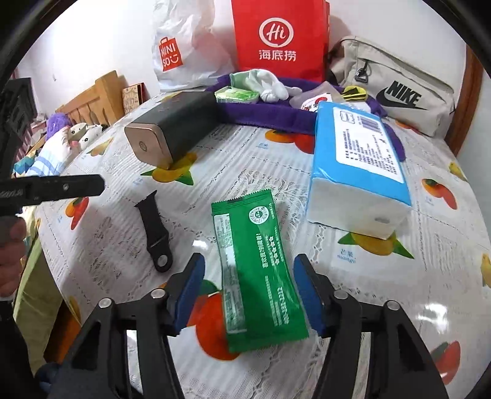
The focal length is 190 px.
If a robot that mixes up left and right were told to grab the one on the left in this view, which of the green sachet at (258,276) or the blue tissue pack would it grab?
the blue tissue pack

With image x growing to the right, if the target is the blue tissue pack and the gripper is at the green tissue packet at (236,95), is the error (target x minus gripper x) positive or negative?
positive

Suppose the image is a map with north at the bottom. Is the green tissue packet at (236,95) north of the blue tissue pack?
no

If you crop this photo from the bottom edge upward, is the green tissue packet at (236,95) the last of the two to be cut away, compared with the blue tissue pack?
yes

